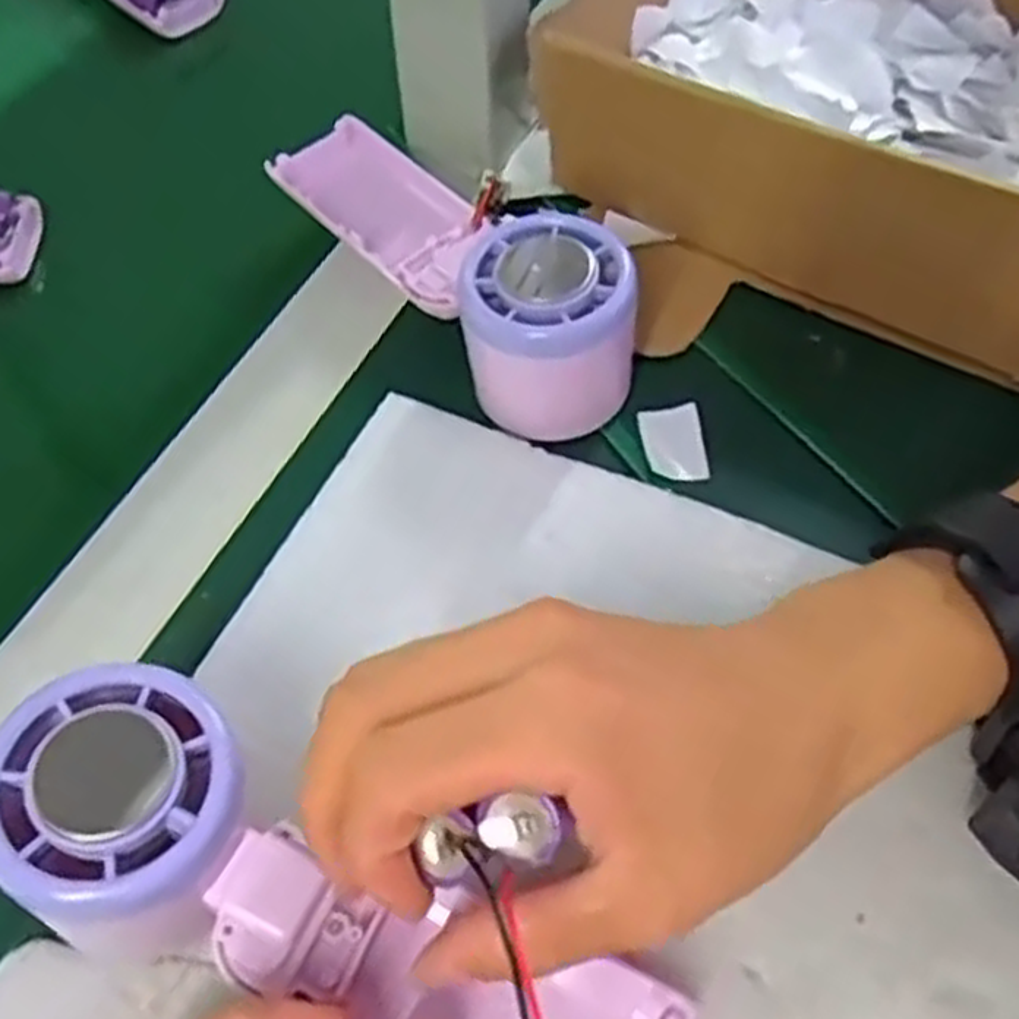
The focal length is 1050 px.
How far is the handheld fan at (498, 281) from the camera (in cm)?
37.0
